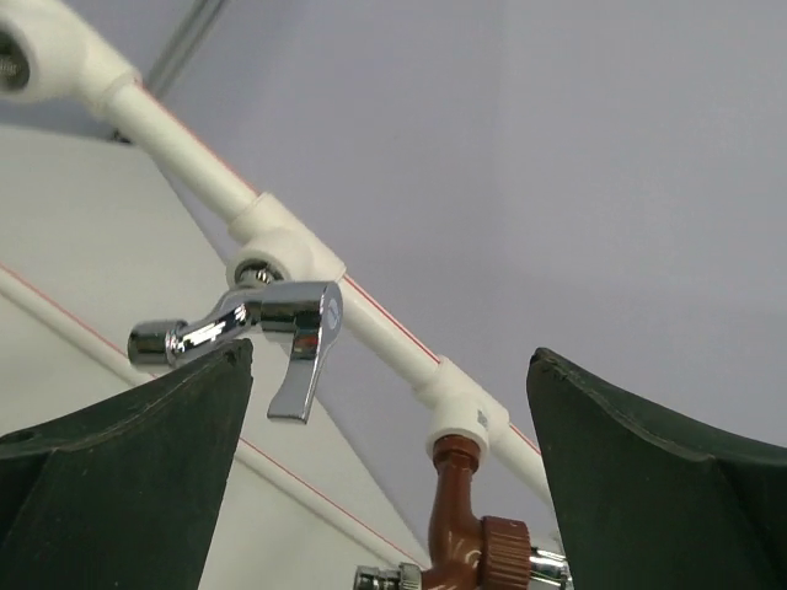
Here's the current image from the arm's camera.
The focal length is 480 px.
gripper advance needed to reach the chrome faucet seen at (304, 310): 47 mm.
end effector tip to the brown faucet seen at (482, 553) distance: 135 mm.
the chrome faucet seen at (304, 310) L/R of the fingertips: Left.
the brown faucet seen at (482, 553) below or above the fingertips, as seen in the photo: Below.
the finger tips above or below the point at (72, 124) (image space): Below.
